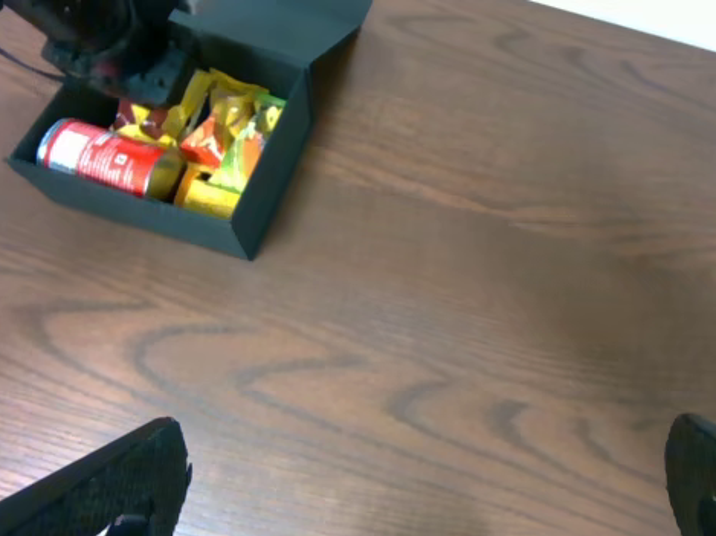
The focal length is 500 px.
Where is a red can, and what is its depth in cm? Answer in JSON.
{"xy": [84, 151], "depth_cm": 42.5}
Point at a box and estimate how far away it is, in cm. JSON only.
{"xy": [303, 32], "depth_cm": 59.7}
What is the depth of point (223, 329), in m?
0.450
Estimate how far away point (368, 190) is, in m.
0.524
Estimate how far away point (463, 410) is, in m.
0.448
